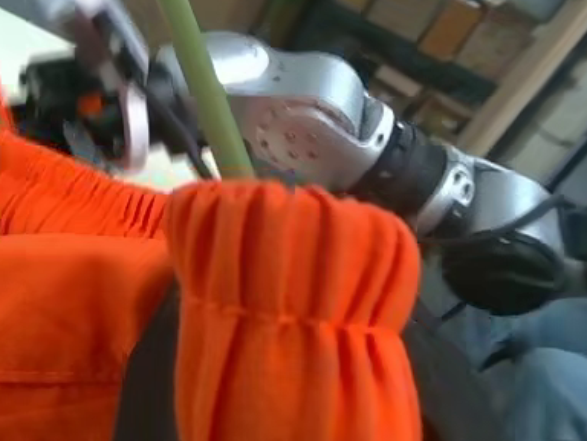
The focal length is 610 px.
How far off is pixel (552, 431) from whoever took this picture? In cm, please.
125 cm.
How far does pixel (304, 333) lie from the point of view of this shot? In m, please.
0.06 m.
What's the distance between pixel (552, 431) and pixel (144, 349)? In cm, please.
134 cm.
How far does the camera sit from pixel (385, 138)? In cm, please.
33 cm.
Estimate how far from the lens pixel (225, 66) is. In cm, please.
30 cm.
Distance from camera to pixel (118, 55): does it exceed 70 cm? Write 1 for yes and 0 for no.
0
